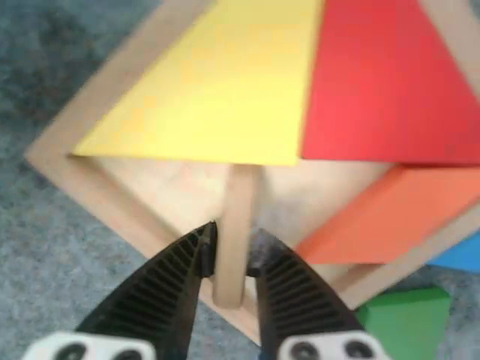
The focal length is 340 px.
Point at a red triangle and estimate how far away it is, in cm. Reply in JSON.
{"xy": [375, 83], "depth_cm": 9.7}
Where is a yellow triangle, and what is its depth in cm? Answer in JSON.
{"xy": [226, 90], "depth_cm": 9.7}
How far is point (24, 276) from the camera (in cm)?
13.2
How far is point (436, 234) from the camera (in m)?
0.116
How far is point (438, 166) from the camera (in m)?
0.108
